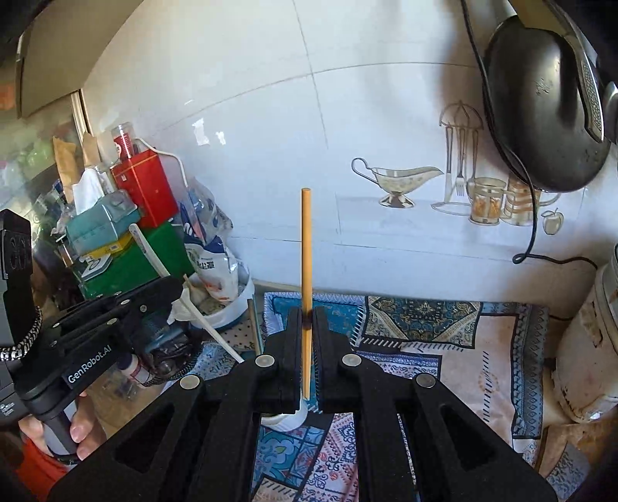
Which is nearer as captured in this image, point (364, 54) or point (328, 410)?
point (328, 410)

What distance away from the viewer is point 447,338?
0.396 meters

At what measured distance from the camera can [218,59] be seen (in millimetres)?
285

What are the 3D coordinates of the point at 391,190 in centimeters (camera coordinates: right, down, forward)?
(13.3, -9.7, 32.9)

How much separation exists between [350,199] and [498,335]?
0.412 m

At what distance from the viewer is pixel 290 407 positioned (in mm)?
65

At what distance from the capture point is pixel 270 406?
65 mm

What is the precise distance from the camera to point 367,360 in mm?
77

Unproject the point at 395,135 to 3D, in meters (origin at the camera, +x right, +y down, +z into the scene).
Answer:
(0.127, -0.162, 0.277)

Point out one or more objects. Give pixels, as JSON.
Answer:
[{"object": "chopstick", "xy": [306, 247]}]

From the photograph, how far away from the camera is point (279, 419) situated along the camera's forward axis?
0.271 meters

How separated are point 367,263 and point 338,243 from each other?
0.222 feet

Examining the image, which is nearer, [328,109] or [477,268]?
[328,109]

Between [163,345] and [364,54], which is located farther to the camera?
[163,345]

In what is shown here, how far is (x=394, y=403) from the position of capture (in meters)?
0.060

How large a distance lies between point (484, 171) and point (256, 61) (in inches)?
14.67

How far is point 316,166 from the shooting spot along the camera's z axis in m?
0.357

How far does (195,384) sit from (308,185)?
1.184ft
